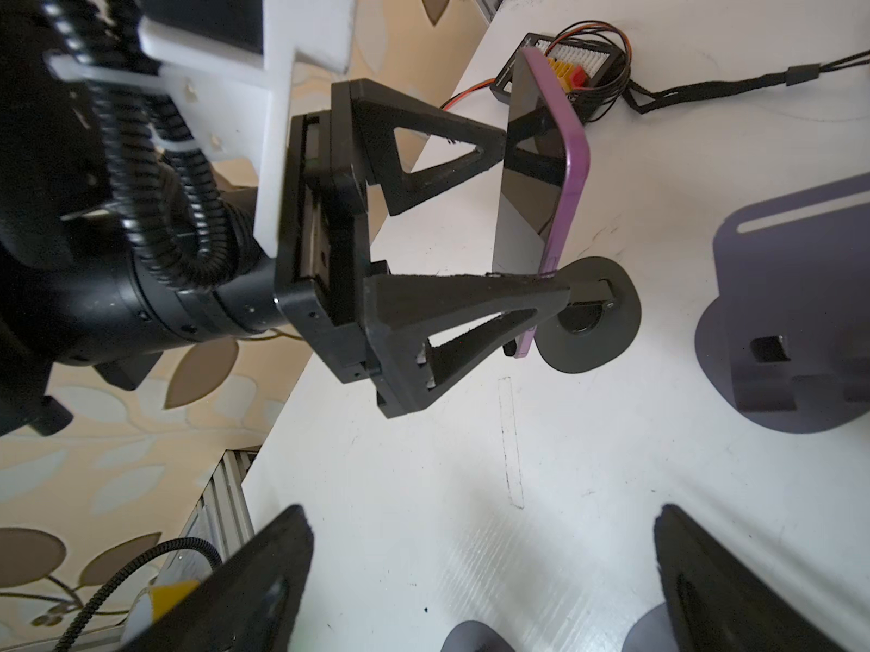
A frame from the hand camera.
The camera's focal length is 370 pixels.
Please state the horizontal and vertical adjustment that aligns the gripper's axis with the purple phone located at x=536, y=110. right: 22 mm and up: 90 mm
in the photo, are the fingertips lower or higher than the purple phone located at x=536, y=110 lower
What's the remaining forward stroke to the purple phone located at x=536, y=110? approx. 95 mm
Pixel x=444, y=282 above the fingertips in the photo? yes
